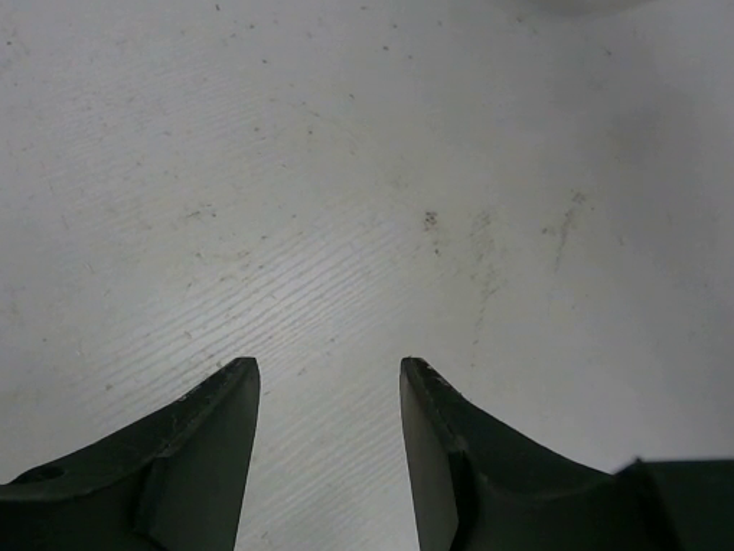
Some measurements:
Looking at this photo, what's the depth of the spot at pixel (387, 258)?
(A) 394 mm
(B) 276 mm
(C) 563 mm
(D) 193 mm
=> B
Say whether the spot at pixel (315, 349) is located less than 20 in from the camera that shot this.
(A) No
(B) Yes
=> B
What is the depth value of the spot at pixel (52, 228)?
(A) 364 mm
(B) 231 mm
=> B
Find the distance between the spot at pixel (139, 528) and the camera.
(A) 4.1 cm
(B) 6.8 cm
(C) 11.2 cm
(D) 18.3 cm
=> B
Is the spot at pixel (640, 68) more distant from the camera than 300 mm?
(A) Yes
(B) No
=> A
